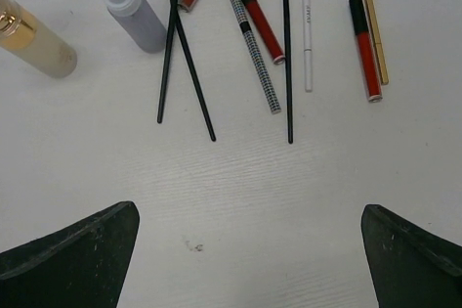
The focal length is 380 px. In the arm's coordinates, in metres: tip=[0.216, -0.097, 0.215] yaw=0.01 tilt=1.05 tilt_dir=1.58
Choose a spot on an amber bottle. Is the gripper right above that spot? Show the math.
Amber bottle: pixel (24, 32)
Spot straight below the gripper: (257, 221)
Gap right in the image ~ -0.185 m
Gap up in the image ~ 0.145 m
Image right, in the arm's axes = (cos(yaw), sin(yaw)) = (cos(0.01), sin(0.01)) = (1.000, 0.010)
Image up, in the arm's axes = (-sin(yaw), cos(yaw)) = (-0.010, 1.000)
Move = gap right * image right + gap up * image up = -0.185 * (1.000, 0.010) + 0.145 * (-0.010, 1.000) = (-0.186, 0.143) m
Goal = tip + move = (0.216, -0.097) + (-0.186, 0.143) = (0.030, 0.046) m
Distance to move = sqrt((-0.186)**2 + 0.143**2) = 0.235 m
Lined up (within 0.02 m)? 0.235 >= 0.02, so no
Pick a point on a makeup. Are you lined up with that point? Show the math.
Makeup: pixel (261, 20)
Spot straight below the gripper: (257, 221)
Gap right in the image ~ 0.003 m
Gap up in the image ~ 0.190 m
Image right, in the arm's axes = (cos(yaw), sin(yaw)) = (cos(0.01), sin(0.01)) = (1.000, 0.010)
Image up, in the arm's axes = (-sin(yaw), cos(yaw)) = (-0.010, 1.000)
Move = gap right * image right + gap up * image up = 0.003 * (1.000, 0.010) + 0.190 * (-0.010, 1.000) = (0.001, 0.190) m
Goal = tip + move = (0.216, -0.097) + (0.001, 0.190) = (0.217, 0.093) m
Distance to move = sqrt(0.001**2 + 0.190**2) = 0.190 m
Lined up (within 0.02 m)? 0.190 >= 0.02, so no
